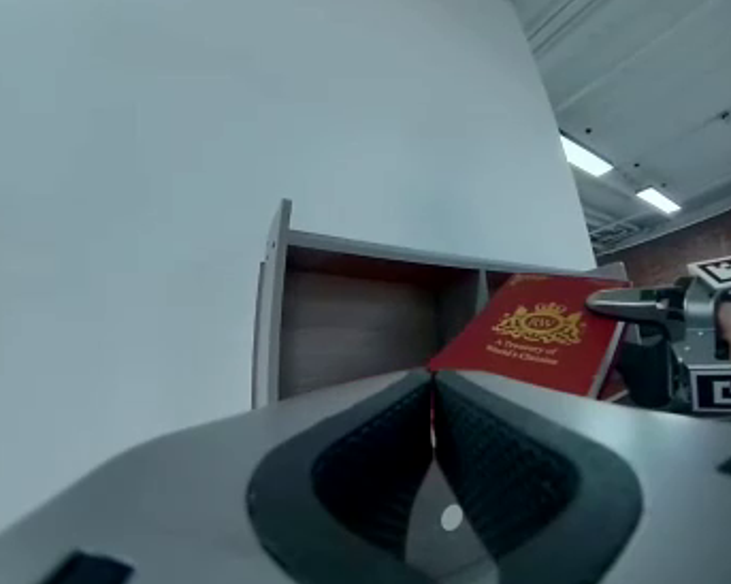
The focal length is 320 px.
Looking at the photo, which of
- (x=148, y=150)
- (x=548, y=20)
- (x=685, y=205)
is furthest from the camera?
(x=685, y=205)

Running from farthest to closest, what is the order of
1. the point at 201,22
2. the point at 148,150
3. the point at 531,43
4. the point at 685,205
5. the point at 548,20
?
the point at 685,205, the point at 531,43, the point at 548,20, the point at 201,22, the point at 148,150

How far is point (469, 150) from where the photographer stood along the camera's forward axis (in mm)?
766

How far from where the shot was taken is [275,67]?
1.917 ft

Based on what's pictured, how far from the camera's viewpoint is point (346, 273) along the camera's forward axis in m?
0.537

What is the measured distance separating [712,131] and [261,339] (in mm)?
4089

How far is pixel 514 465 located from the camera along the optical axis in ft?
0.246

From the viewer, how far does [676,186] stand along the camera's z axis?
9.170ft

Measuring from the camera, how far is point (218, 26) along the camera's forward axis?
542mm

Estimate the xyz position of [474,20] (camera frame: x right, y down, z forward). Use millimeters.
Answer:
(421, -1128, 975)

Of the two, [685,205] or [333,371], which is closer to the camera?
[333,371]

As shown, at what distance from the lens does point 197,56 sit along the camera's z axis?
0.518 m

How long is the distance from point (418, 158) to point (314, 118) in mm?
254

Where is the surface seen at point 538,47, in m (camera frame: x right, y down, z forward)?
(1.112, -1.590, 1.509)

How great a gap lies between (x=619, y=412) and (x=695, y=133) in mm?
3900

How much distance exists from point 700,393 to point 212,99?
800mm

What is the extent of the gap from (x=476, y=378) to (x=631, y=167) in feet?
13.060

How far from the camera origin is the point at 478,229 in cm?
71.7

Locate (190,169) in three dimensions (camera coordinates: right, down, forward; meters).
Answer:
(-0.300, -0.188, 0.495)

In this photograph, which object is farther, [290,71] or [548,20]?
[548,20]

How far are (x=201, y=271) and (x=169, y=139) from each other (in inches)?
9.34

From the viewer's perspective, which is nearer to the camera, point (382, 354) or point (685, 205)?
point (382, 354)

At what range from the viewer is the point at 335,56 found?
651 mm
